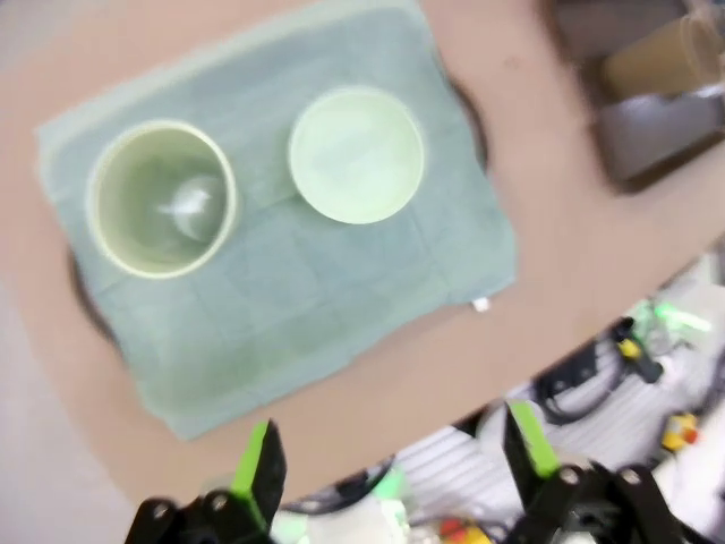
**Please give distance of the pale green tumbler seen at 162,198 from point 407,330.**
The actual distance between the pale green tumbler seen at 162,198 and point 407,330 is close to 27.4 cm.

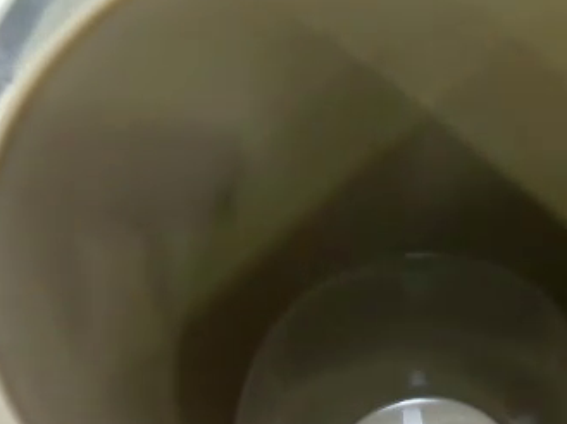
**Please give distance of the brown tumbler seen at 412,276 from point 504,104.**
The actual distance between the brown tumbler seen at 412,276 and point 504,104 is close to 5.0 cm.

